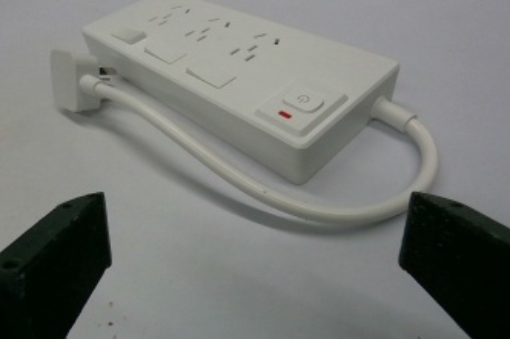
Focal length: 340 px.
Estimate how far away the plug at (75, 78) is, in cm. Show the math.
Real span ~ 3.4 cm
Endpoints: (74, 53), (77, 111)
Span in pixels = sqrt((77 - 74)**2 + (111 - 53)**2) = 58 px
Distance from the camera = focal length * real span / span in pixels = 340 * 3.4 / 58 = 19.9 cm
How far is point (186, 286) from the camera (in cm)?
13.6
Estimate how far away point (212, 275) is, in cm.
13.8
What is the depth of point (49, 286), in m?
0.07
